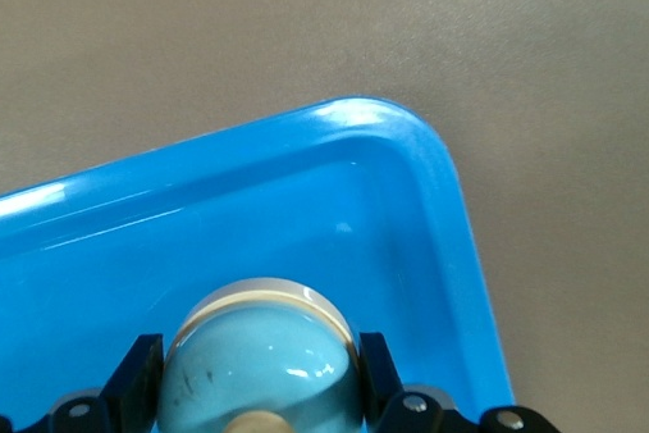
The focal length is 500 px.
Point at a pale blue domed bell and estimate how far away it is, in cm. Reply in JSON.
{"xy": [260, 370], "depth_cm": 12.6}
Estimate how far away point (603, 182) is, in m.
0.209
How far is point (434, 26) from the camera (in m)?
0.201
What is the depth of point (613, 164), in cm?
20.9
